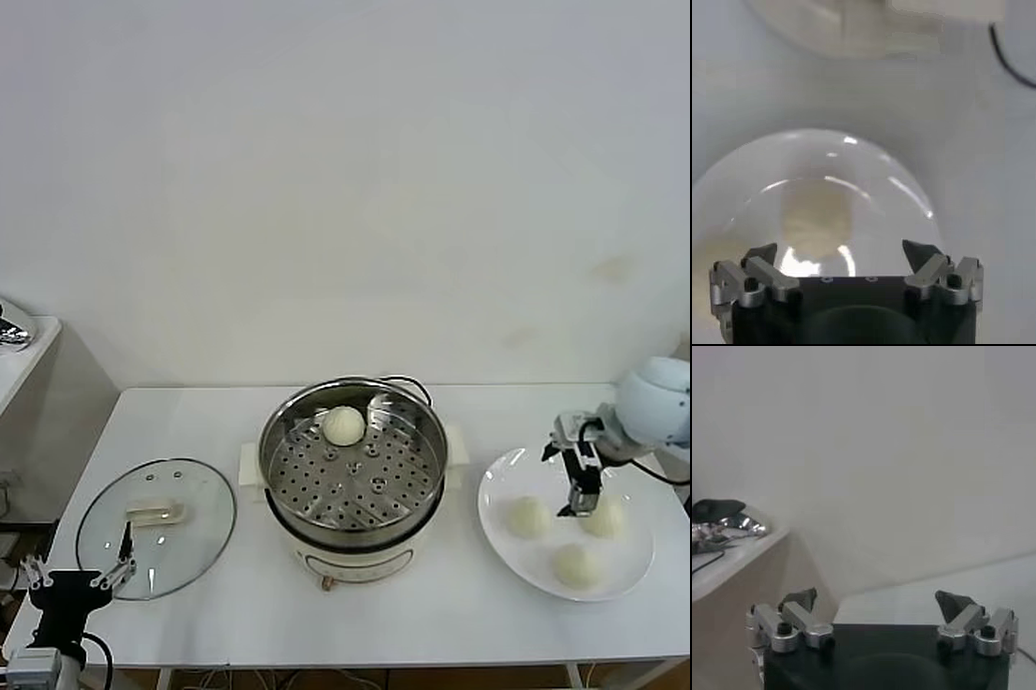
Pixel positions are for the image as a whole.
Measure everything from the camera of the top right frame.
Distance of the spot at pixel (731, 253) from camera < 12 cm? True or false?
false
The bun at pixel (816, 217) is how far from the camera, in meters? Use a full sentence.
Seen from the camera, the bun at pixel (816, 217) lies at a depth of 0.340 m.
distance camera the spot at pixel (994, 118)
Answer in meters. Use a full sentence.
Along the camera's viewing axis, the spot at pixel (994, 118) is 0.434 m out.
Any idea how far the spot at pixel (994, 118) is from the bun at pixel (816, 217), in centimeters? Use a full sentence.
The vector from the spot at pixel (994, 118) to the bun at pixel (816, 217) has a length of 27.3 cm.
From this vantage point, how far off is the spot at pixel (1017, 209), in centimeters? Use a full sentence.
In this image, the depth of the spot at pixel (1017, 209) is roughly 44.4 cm.
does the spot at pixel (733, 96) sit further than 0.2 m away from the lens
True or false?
true
